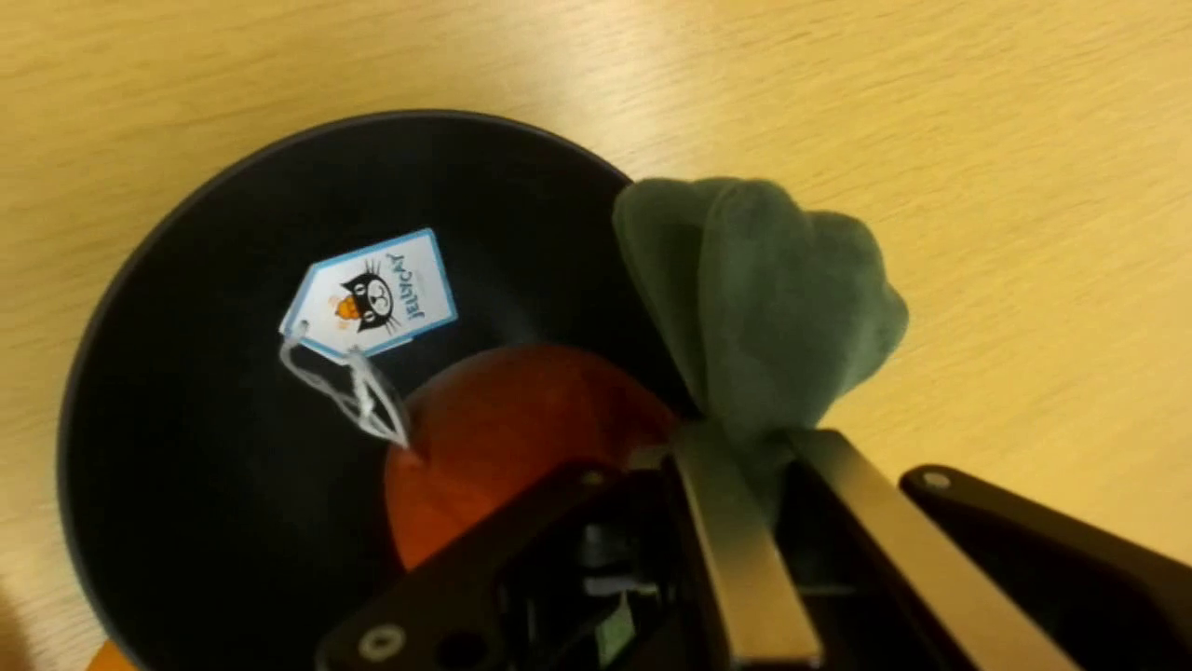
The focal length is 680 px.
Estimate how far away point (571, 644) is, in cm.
11.1
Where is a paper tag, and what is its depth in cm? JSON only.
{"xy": [374, 299], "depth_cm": 22.0}
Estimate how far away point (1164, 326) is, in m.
0.408
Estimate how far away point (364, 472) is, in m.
0.240
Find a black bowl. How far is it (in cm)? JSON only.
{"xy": [221, 472], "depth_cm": 20.9}
